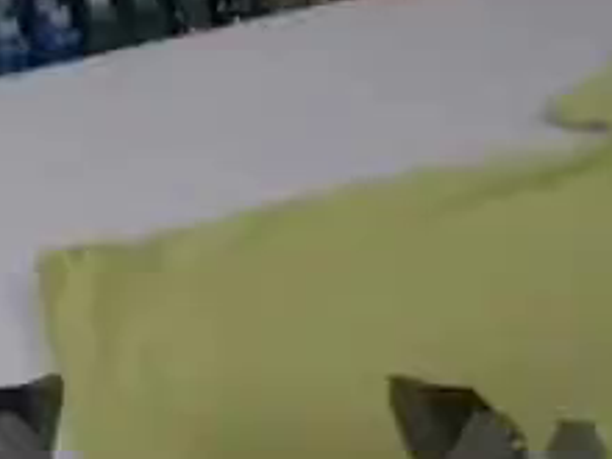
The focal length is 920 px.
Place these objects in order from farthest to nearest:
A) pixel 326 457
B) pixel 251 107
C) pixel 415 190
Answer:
1. pixel 251 107
2. pixel 415 190
3. pixel 326 457

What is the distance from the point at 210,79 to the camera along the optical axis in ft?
1.918

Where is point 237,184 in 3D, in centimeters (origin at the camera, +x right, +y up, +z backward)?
(-3.7, 2.3, -47.4)

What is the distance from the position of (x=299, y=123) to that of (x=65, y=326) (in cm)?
20.1

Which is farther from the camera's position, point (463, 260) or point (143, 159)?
point (143, 159)

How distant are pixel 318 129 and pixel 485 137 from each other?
0.293 ft

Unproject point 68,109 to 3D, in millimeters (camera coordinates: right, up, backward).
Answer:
(-150, 75, -558)

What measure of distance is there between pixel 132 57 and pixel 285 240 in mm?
254

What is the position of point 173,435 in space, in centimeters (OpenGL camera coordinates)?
(-4.8, -7.3, -33.1)

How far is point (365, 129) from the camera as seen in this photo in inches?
20.31

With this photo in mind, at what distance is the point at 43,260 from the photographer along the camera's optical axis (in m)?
0.423

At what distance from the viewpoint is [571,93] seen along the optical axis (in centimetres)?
53.2

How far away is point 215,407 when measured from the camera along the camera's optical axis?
34.0cm

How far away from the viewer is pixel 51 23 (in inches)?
52.17

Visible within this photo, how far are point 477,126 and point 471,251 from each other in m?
0.118

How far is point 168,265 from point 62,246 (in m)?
0.058

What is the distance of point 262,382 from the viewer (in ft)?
1.151

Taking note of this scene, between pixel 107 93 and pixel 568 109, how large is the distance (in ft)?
0.900

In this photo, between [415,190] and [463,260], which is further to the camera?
[415,190]

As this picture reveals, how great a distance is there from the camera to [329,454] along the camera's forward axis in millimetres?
318

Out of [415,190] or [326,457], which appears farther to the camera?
[415,190]

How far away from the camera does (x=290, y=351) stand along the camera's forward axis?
365 millimetres

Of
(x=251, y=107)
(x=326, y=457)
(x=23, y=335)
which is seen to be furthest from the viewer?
(x=251, y=107)
